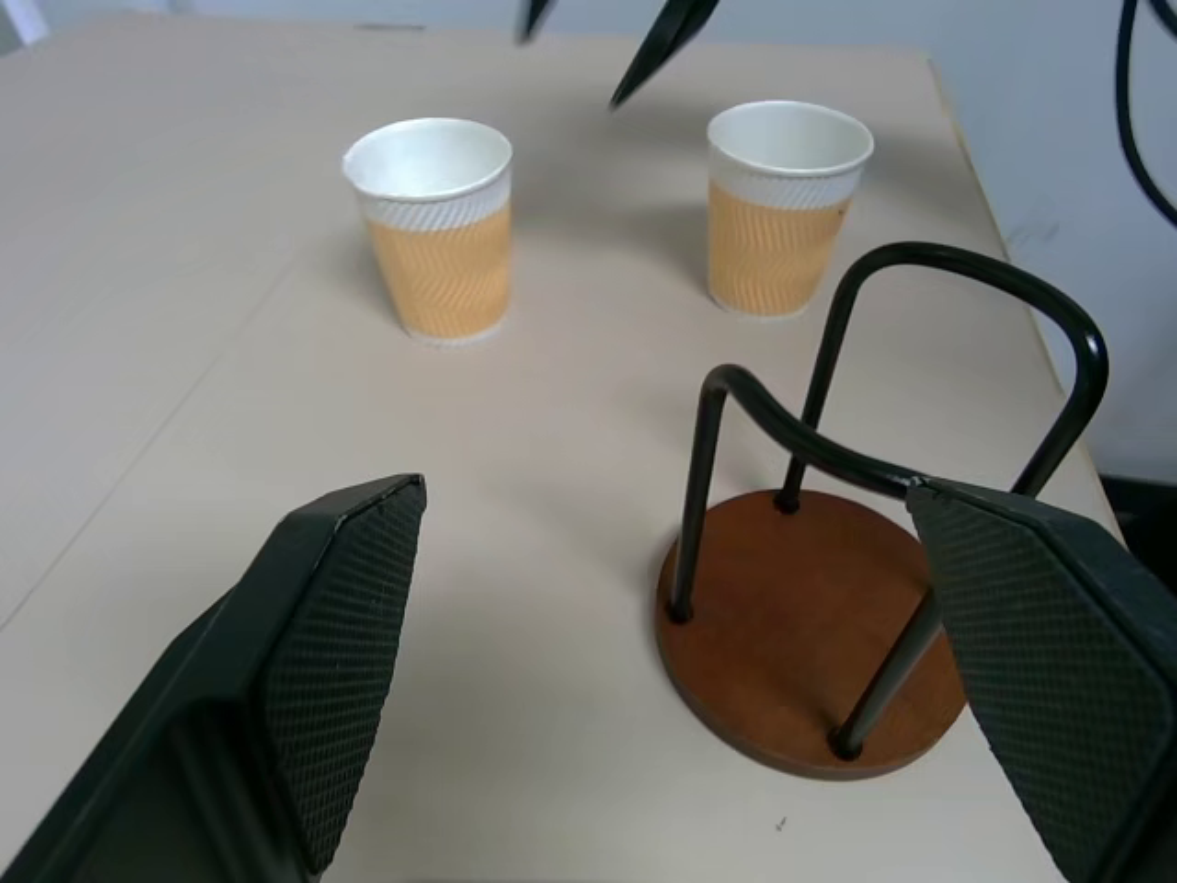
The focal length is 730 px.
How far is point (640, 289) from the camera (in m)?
0.371
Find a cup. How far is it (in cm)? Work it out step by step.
Pixel: (451, 289)
Edges: (424, 340), (428, 118)
Size in the image = √((428 − 424)² + (340 − 118)²) = 222 px
True size ≈ 9.9 cm
Distance = focal length × true size ÷ size in the image = 730 × 9.9 ÷ 222 = 32.6 cm
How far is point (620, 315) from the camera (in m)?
0.359
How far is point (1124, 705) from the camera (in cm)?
6.2
